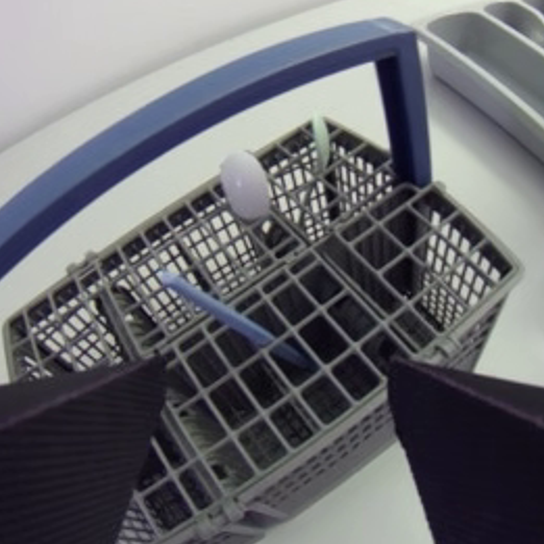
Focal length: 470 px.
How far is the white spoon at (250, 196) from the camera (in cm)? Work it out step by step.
Physical size: about 3.7 cm
Opposite edges: (233, 152), (261, 222)
Size in the image = sqrt((261 - 233)^2 + (222 - 152)^2) = 75 px
Depth = focal length * physical size / size in the image = 470 * 3.7 / 75 = 23.2 cm
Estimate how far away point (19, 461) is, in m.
0.054
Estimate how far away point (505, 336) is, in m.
0.285
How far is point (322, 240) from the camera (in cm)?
20.7
